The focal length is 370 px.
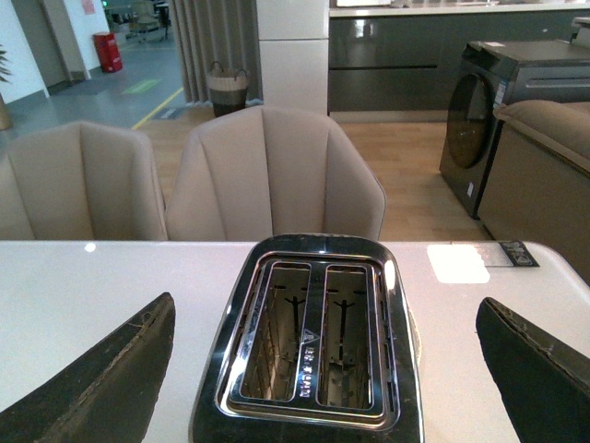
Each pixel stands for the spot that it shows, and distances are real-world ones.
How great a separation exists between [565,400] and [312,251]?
0.953 ft

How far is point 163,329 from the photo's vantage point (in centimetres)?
9.1

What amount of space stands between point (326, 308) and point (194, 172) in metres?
0.572

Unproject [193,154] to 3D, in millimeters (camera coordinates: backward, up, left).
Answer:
(-801, 155, 223)

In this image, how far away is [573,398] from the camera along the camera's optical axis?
2.74 inches

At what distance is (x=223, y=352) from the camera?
0.878 feet

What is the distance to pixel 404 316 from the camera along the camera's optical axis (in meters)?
0.293

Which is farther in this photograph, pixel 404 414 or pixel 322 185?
pixel 322 185

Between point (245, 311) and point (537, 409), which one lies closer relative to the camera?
point (537, 409)

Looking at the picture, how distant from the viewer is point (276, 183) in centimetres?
87.9

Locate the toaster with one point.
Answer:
(310, 345)

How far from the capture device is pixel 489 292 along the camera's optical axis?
58.9 cm

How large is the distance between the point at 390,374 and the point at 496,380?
0.172 m

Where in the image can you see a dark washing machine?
[476, 125]

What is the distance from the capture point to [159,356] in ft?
0.294

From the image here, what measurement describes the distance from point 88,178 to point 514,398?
924 mm

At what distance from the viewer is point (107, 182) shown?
815mm

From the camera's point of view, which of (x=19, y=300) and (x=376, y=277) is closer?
(x=376, y=277)

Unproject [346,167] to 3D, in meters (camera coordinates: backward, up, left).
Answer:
(-0.849, 0.134, -0.118)
